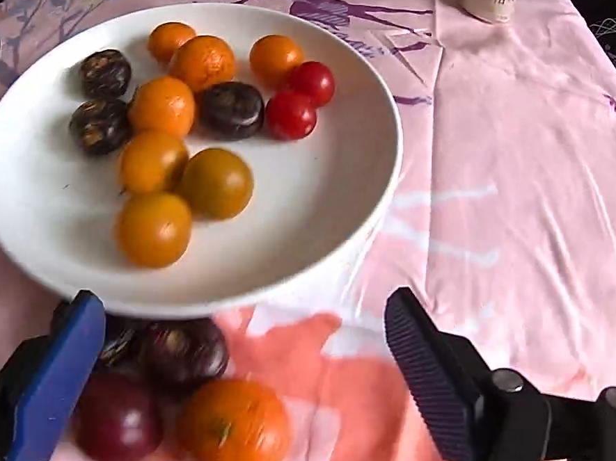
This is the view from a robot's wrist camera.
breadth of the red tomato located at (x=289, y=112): 3.0 cm
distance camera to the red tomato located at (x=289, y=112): 24.8 cm
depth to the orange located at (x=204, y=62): 25.9 cm
